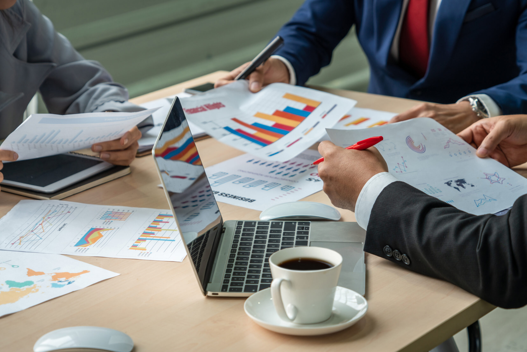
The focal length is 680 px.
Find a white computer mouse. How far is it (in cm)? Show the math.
Pixel: (301, 212)
Edges: (260, 214), (340, 213)
Span in pixels = √((340 − 260)² + (214 − 213)²) = 80 px
True span ≈ 11.2 cm
Distance from the camera = focal length × true span / span in pixels = 680 × 11.2 / 80 = 95.2 cm
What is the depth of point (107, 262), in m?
0.892
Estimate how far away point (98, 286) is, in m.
0.843
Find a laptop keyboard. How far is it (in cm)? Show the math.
Pixel: (259, 251)
Edges: (221, 287), (308, 221)
Span in pixels = √((308 − 221)² + (287 − 221)²) = 109 px
True span ≈ 14.0 cm
Distance from the camera = focal length × true span / span in pixels = 680 × 14.0 / 109 = 87.3 cm
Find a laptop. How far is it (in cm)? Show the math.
Pixel: (237, 238)
Edges: (152, 153), (362, 294)
Span in pixels = √((362 − 152)² + (294 − 153)²) = 253 px
True span ≈ 31.5 cm
Distance from the camera = focal length × true span / span in pixels = 680 × 31.5 / 253 = 84.7 cm
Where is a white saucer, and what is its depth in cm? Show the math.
Pixel: (336, 323)
Edges: (247, 314), (365, 311)
Span in pixels = √((365 − 247)² + (314 − 311)²) = 118 px
True span ≈ 12.9 cm
Distance from the camera = focal length × true span / span in pixels = 680 × 12.9 / 118 = 74.3 cm
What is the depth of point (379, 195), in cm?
85.2
